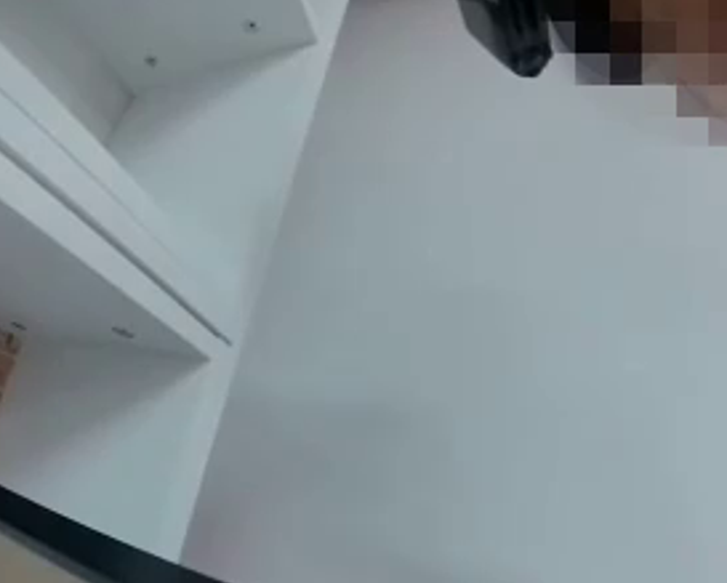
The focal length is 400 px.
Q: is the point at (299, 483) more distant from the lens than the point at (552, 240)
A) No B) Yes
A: A)
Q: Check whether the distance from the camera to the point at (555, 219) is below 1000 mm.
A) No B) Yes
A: B)
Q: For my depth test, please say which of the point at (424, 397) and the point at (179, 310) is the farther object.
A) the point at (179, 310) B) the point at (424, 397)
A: B)
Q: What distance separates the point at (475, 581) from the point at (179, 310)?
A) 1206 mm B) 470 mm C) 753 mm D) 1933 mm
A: B)
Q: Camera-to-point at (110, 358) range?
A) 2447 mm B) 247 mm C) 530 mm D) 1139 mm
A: B)
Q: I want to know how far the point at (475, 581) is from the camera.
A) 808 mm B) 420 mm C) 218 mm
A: B)
